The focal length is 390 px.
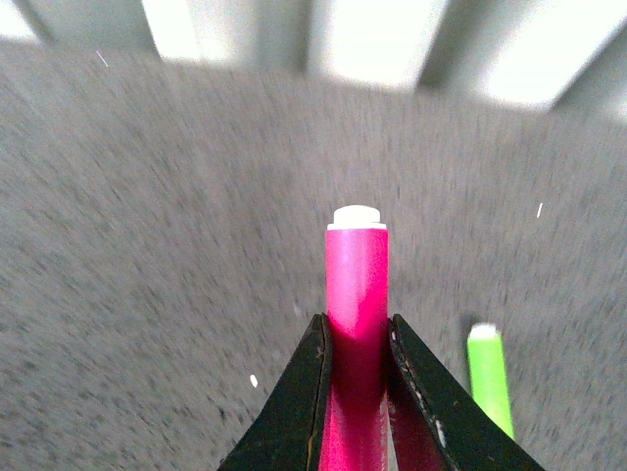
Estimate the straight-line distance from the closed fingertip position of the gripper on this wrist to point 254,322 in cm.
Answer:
12.0

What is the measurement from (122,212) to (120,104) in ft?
0.286

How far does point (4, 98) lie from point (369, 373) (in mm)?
308

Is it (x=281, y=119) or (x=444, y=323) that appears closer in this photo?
(x=444, y=323)

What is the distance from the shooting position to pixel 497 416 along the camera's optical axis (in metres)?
0.193

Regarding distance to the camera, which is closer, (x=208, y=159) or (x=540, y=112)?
(x=208, y=159)

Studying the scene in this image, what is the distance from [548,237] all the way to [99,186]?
29.0cm

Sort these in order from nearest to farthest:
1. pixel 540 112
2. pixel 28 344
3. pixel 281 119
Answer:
1. pixel 28 344
2. pixel 281 119
3. pixel 540 112

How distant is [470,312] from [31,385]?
0.235 meters

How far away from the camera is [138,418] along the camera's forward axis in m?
0.187

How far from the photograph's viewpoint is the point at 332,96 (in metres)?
0.293

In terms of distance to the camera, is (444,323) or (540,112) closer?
(444,323)

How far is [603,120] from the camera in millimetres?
310

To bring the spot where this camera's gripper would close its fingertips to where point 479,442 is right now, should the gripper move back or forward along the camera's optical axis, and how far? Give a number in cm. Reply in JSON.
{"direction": "back", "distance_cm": 4.1}

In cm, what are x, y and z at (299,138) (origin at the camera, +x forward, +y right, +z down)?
(27.0, -1.0, -7.0)

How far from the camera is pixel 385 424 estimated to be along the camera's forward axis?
3.61 inches

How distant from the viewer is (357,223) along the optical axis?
9.2cm

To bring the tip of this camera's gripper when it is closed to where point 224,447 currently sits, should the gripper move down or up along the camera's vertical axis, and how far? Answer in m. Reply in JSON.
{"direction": "down", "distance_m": 0.076}

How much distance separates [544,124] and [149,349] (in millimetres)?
320

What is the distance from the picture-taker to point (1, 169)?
0.237 meters

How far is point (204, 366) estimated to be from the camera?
7.86 inches

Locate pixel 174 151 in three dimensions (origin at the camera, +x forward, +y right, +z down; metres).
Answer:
(0.255, -0.091, -0.058)

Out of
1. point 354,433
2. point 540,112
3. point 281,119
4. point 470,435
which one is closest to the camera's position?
point 470,435

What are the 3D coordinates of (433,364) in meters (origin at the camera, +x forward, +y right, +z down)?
(0.078, 0.024, 0.025)

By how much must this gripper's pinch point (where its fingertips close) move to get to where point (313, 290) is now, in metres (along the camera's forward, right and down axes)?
(0.122, -0.008, 0.006)

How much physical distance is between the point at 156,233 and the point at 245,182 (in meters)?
0.063

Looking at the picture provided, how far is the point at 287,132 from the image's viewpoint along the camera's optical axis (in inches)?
10.69
